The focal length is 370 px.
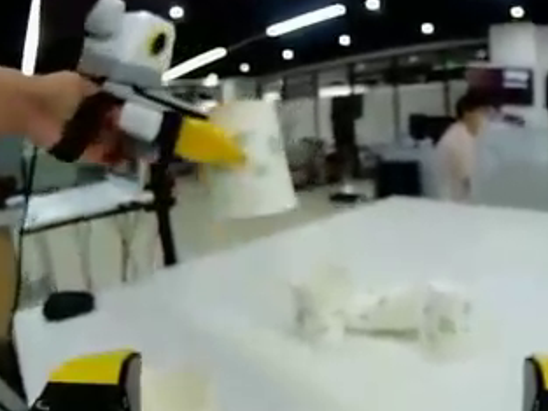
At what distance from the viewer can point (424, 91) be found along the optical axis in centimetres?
480.5

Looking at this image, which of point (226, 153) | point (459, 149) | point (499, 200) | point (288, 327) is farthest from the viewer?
point (459, 149)

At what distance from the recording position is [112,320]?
0.51m

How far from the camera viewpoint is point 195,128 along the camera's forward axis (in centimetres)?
25.2

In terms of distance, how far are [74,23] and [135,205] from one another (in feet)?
1.54

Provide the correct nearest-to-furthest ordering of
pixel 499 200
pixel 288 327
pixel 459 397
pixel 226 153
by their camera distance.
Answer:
pixel 226 153 < pixel 459 397 < pixel 288 327 < pixel 499 200

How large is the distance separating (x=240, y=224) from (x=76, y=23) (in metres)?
3.66

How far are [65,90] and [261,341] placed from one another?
0.36 metres

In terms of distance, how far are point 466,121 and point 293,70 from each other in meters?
3.50

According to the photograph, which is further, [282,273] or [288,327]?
[282,273]

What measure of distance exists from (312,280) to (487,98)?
8.544 ft

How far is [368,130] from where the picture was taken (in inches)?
201.33

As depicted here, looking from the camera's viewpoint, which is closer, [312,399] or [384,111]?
[312,399]

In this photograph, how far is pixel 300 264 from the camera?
2.328ft

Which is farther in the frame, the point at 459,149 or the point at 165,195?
the point at 459,149

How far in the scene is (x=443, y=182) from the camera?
2279 millimetres

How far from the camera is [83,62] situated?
0.28 metres

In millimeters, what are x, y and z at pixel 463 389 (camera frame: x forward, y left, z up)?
(299, -179, -184)

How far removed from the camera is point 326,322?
0.41m

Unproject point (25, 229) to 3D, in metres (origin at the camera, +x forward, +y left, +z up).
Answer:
(0.549, 0.443, -0.045)

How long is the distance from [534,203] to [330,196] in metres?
4.15

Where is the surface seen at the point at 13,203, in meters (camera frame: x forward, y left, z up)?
(1.654, 1.427, -0.001)

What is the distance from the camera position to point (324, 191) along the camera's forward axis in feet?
17.38
